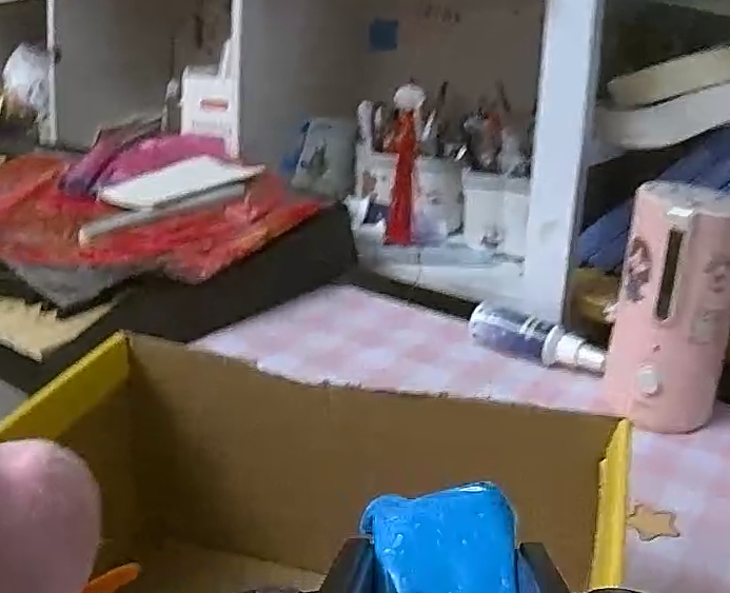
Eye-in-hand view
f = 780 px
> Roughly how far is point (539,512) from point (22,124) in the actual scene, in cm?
117.4 centimeters.
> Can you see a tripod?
No.
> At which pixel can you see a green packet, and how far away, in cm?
Not in the image.
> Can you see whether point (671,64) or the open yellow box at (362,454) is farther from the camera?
Point (671,64).
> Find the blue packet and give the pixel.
(444,580)
